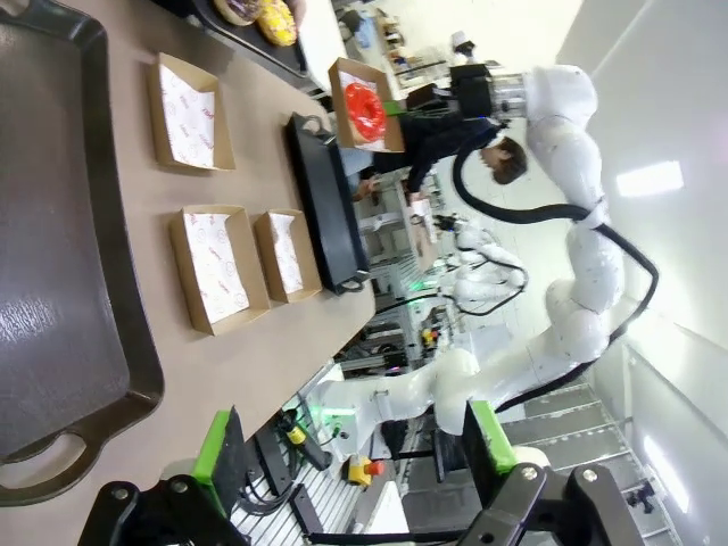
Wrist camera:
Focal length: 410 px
Query: How far back from pixel (133, 372) is pixel (182, 23) along the optical axis, in cm? Just the number.
Result: 16.0
Query: How far back from pixel (69, 55) is pixel (137, 129) along the optical axis, in cm? Just the number.
Result: 10.0
Query: How far back from pixel (26, 233) is pixel (651, 156) along the optical axis, in cm? Just the number.
Result: 211.3
Query: distance from camera to pixel (92, 427), in cm? Just the number.
Result: 25.8
Query: Work out how far pixel (182, 23) is from pixel (92, 427). Answer in cm. Just the number.
Result: 54.3
Query: Any idea how far pixel (651, 156) is from pixel (26, 233), in cm? Just the number.
Result: 324.7
Query: Find the distance between pixel (69, 55) and pixel (133, 372). Answer in cm. Just the number.
Result: 31.6
